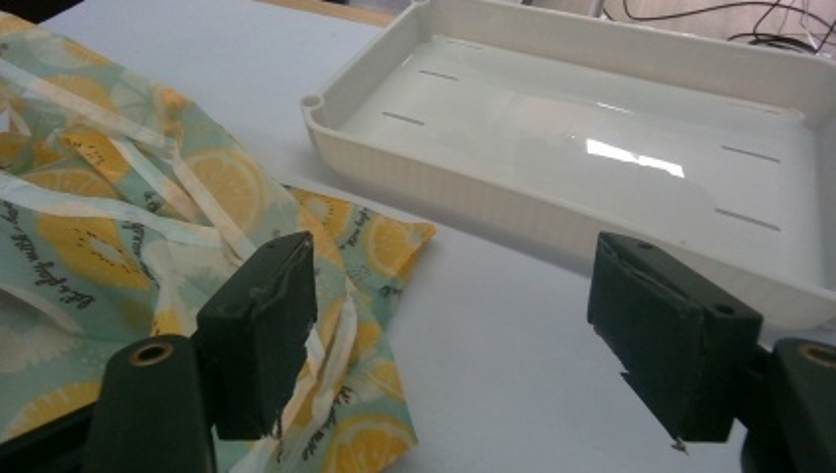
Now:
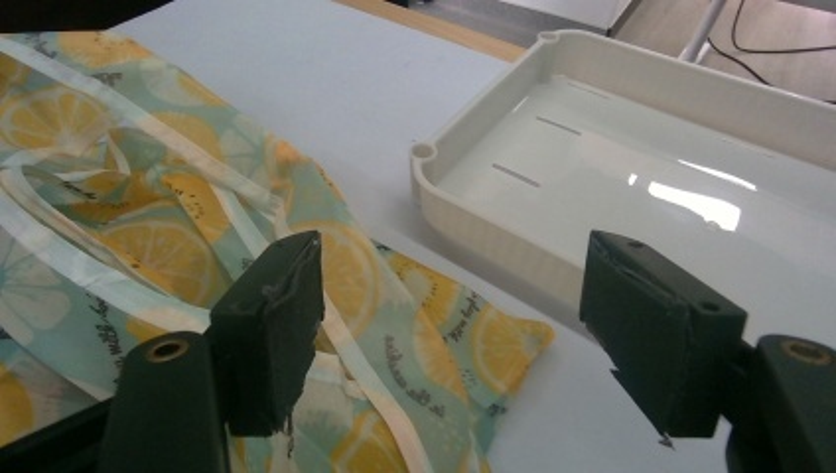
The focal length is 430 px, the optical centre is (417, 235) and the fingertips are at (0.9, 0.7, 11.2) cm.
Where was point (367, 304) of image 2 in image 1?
[255, 208]
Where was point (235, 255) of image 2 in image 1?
[138, 190]
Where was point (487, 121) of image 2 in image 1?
[374, 76]
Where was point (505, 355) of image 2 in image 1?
[393, 248]
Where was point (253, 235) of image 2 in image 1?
[153, 174]
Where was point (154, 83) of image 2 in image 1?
[42, 51]
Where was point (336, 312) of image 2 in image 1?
[229, 218]
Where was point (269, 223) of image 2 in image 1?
[168, 164]
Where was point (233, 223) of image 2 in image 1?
[133, 166]
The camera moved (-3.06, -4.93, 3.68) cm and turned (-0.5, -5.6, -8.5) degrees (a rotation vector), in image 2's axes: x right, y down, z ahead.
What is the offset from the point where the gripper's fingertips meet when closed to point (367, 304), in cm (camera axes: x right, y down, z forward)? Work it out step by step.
In image 1: (255, 208)
Lens distortion: small
Without the rotation = (255, 208) rotated by (0.5, 5.6, 8.5) degrees = (307, 185)
Disparity in y = 185 - 304 = -119 px
Pixels from centre = 185 - 235 = -50 px
Depth = (focal length * move down - pixels from centre * move ahead) / disparity = (430 * (-4.93) - (-50) * 3.68) / (-119) = (-2119.9 - (-184)) / (-119) = -1935.9 / (-119) = 16.3 cm
Right of the camera = (x - centre x) * depth / focal length = (367 - 417) * 16.3 / 430 = -1.9 cm
Down from the camera = (y - centre y) * depth / focal length = (304 - 235) * 16.3 / 430 = 2.6 cm
From the fingertips = (right, down, depth) - fingertips = (-1.9, 2.6, 16.3) - (0.9, 0.7, 11.2) = (-2.8, 1.9, 5.1) cm
If I closed now, would that point be between the fingertips? no
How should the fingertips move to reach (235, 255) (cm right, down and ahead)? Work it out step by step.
In image 1: (138, 190)
Lens distortion: small
Without the rotation = (138, 190) rotated by (0.5, 5.6, 8.5) degrees = (203, 153)
Disparity in y = 153 - 255 = -102 px
Pixels from centre = 153 - 235 = -82 px
Depth = (focal length * move down - pixels from centre * move ahead) / disparity = (430 * (-4.93) - (-82) * 3.68) / (-102) = (-2119.9 - (-301.76)) / (-102) = -1818.14 / (-102) = 17.8 cm
Right of the camera = (x - centre x) * depth / focal length = (235 - 417) * 17.8 / 430 = -7.5 cm
Down from the camera = (y - centre y) * depth / focal length = (255 - 235) * 17.8 / 430 = 0.8 cm
From the fingertips = (right, down, depth) - fingertips = (-7.5, 0.8, 17.8) - (0.9, 0.7, 11.2) = (-8.4, 0.1, 6.6) cm
If I closed now, would that point be between the fingertips? no
